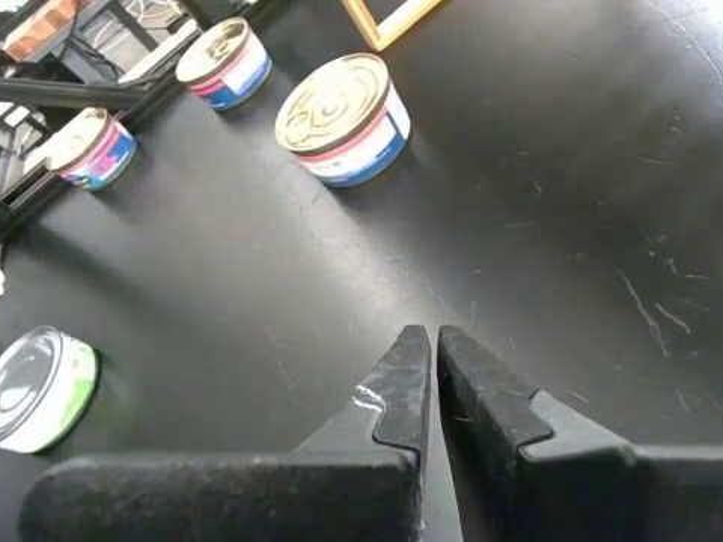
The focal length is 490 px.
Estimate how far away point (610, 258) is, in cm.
23.0
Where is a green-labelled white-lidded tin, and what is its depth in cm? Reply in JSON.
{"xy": [32, 396], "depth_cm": 33.1}
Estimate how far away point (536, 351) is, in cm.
22.3
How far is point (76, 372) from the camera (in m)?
0.347
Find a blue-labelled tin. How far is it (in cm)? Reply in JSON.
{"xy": [223, 66], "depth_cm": 45.7}
